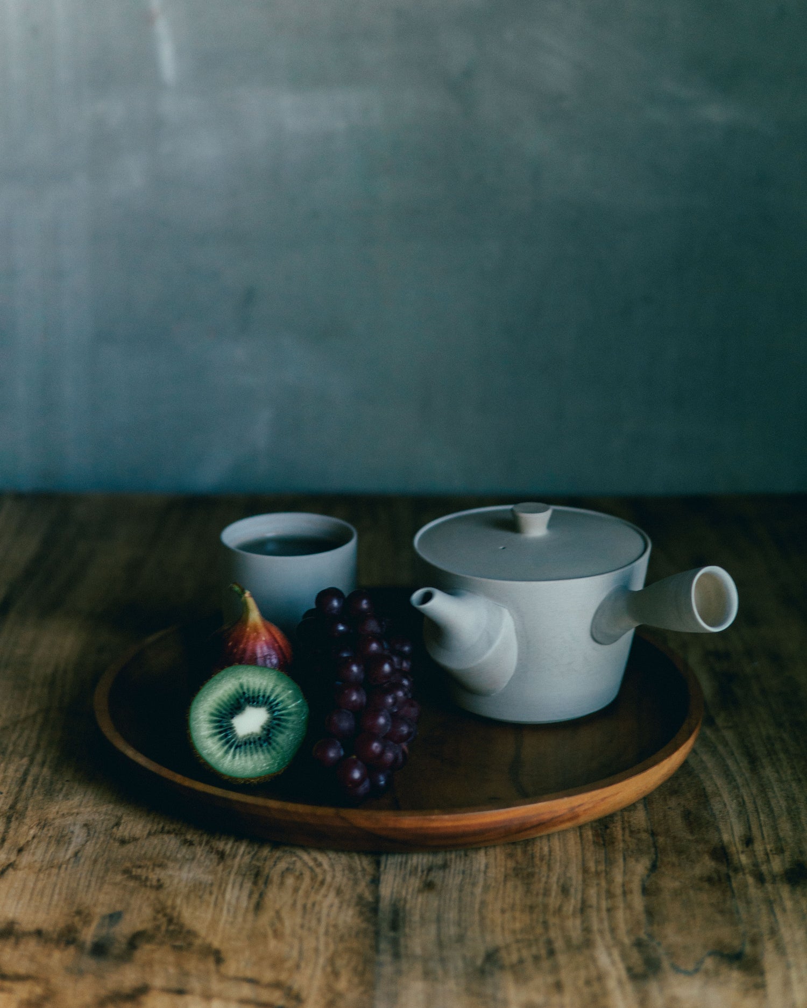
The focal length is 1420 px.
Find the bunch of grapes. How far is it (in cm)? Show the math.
Position in the image: (359, 691)
Edges: (337, 588), (377, 793)
Size in the image = sqrt((377 - 337)**2 + (793 - 588)**2) = 209 px
Real size ~ 9.3 cm
Depth = focal length * real size / size in the image = 1420 * 9.3 / 209 = 63.2 cm
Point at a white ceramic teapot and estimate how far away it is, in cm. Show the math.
Position in the image: (548, 607)
Edges: (415, 607), (735, 601)
Size in the image = sqrt((735 - 415)**2 + (607 - 601)**2) = 320 px
Real size ~ 14.8 cm
Depth = focal length * real size / size in the image = 1420 * 14.8 / 320 = 65.7 cm
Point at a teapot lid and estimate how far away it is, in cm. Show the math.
Position in the image: (530, 543)
Edges: (415, 543), (649, 543)
Size in the image = 649 - 415 = 234 px
Real size ~ 11.2 cm
Depth = focal length * real size / size in the image = 1420 * 11.2 / 234 = 68.0 cm
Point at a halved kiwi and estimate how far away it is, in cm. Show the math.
Position in the image: (248, 722)
Edges: (199, 756), (298, 687)
Size in the image = sqrt((298 - 199)**2 + (756 - 687)**2) = 121 px
Real size ~ 5.4 cm
Depth = focal length * real size / size in the image = 1420 * 5.4 / 121 = 63.4 cm
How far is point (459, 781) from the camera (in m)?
0.632
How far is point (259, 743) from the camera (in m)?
0.626
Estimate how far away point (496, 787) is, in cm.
62.7
